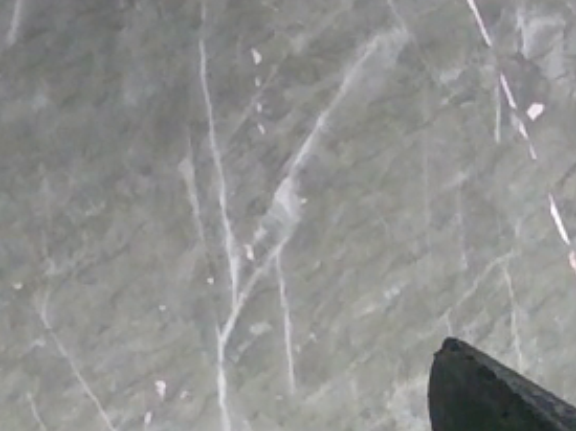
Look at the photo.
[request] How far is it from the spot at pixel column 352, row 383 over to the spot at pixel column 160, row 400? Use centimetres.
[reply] I'd say 8.3cm.
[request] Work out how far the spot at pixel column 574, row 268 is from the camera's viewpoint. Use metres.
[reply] 0.419m, roughly.
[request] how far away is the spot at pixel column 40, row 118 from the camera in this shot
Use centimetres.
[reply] Around 36.2cm.
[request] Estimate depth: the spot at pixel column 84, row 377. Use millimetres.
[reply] I'd say 363mm.
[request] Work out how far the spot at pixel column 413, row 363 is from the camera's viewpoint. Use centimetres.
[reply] Looks like 39.8cm.
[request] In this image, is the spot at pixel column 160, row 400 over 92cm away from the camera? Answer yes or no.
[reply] no
